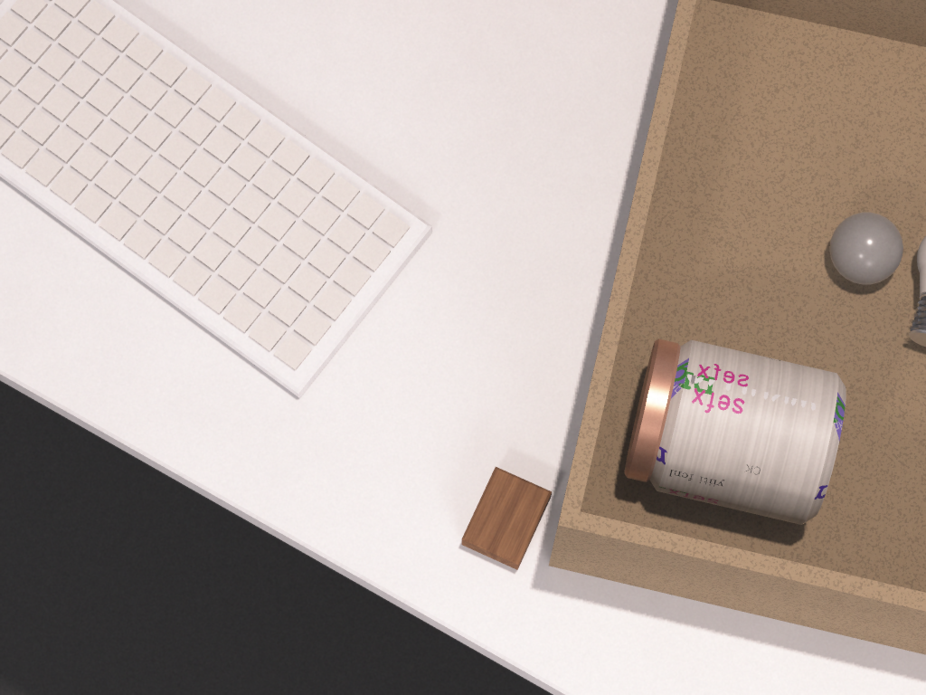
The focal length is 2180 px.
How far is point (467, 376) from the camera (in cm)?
129.5
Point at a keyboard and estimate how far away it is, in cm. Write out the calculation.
Location: (194, 185)
Edge pixels: (112, 258), (237, 87)
Apparent size = √((237 - 112)² + (258 - 87)²) = 212 px
True size ≈ 13.0 cm
Depth = focal length · true size / apparent size = 2180 · 13.0 / 212 = 133.7 cm
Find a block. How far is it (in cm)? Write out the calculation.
Location: (506, 518)
Edge pixels: (488, 557), (523, 479)
Apparent size = √((523 - 488)² + (557 - 479)²) = 85 px
True size ≈ 4.9 cm
Depth = focal length · true size / apparent size = 2180 · 4.9 / 85 = 125.7 cm
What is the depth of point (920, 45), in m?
1.351
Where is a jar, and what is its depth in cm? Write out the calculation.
Location: (737, 430)
Edge pixels: (637, 407), (836, 452)
Apparent size = √((836 - 637)² + (452 - 407)²) = 204 px
True size ≈ 11.1 cm
Depth = focal length · true size / apparent size = 2180 · 11.1 / 204 = 118.6 cm
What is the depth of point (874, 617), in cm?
118.4
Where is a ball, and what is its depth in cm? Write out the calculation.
Location: (866, 248)
Edge pixels: (830, 248), (902, 248)
Apparent size = 902 - 830 = 72 px
True size ≈ 4.2 cm
Depth = focal length · true size / apparent size = 2180 · 4.2 / 72 = 127.2 cm
